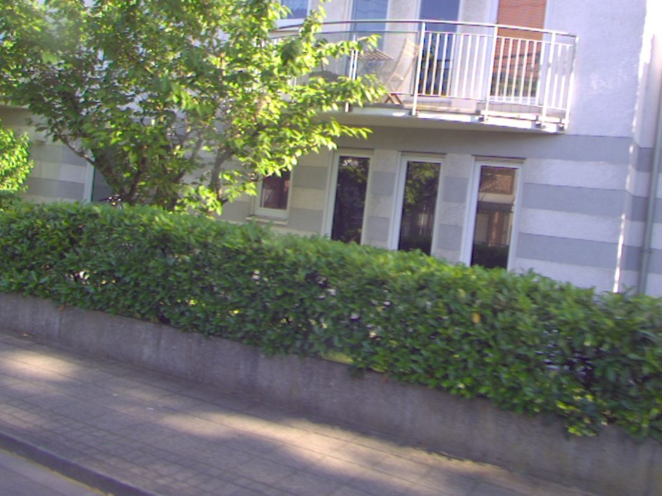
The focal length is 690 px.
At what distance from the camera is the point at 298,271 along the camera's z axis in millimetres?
5122

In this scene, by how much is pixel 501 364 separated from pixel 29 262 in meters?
4.46

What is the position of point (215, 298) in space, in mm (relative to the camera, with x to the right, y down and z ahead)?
(-929, 393, 5655)

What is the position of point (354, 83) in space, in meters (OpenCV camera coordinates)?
(0.30, -1.95, 8.50)

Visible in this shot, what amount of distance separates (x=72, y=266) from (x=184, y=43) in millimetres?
2423

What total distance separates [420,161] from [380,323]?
4.88 m

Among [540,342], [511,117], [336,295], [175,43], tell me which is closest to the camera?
[540,342]

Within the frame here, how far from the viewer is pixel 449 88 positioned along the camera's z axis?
8.79 m

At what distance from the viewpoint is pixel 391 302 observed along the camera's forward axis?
478cm

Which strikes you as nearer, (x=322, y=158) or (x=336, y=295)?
(x=336, y=295)

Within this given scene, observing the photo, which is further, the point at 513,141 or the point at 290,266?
the point at 513,141

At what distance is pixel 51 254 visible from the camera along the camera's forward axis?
648 centimetres

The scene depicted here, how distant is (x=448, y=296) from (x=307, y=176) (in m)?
5.74

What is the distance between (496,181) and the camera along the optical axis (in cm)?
882

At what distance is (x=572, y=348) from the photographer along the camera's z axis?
4.28 metres

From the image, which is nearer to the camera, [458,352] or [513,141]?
[458,352]

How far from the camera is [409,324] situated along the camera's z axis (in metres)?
4.69

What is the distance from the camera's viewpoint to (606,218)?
806 cm

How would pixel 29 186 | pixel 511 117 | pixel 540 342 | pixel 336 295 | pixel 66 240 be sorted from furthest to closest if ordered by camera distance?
pixel 29 186 > pixel 511 117 > pixel 66 240 > pixel 336 295 > pixel 540 342

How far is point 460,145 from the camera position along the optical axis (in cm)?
896

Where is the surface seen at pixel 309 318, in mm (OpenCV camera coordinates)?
(-152, 498, 5132)

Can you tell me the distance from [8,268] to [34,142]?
707cm

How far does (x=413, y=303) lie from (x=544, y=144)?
14.8 feet
